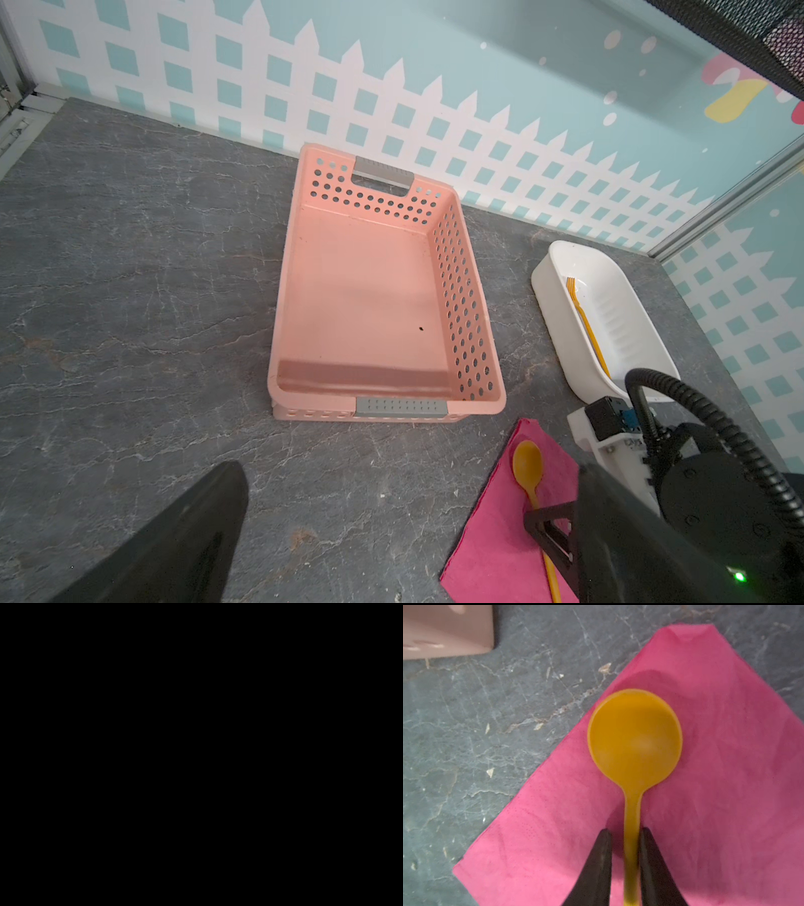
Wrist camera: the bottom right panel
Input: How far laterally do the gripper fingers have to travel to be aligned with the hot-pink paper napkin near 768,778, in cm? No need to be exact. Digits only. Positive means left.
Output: -6
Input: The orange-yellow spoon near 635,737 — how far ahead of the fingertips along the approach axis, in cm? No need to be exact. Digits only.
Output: 1
